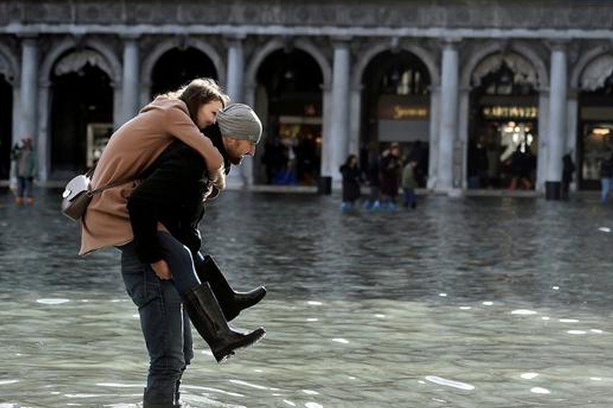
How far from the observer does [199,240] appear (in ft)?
25.3

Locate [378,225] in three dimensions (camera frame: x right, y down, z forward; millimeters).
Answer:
(1149, 352, 27829)

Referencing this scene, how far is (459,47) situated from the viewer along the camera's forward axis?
4529 cm

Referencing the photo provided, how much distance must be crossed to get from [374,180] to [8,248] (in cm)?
1729

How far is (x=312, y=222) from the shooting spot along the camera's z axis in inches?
1112

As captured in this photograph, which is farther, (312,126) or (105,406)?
(312,126)

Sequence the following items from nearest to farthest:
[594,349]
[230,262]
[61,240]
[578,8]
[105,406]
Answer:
[105,406] → [594,349] → [230,262] → [61,240] → [578,8]

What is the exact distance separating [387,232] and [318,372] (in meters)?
16.3

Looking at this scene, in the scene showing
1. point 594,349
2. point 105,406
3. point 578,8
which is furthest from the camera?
point 578,8

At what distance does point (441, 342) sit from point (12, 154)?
27665 millimetres

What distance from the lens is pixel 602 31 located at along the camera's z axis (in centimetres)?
4459

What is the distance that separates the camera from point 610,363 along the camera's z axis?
1014cm

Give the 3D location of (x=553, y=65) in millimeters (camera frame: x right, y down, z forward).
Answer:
(6404, -3601, 44969)

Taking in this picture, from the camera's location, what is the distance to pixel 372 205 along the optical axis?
119 ft

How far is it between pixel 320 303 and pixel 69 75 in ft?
119

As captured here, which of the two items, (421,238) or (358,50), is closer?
(421,238)

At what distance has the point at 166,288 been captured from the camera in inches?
295

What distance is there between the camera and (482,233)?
84.0 feet

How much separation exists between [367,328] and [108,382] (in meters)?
3.31

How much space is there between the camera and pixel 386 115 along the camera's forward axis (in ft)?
162

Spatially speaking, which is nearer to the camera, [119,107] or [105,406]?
[105,406]

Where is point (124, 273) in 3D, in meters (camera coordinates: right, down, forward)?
(-0.79, 0.30, 7.52)

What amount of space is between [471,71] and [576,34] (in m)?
2.91
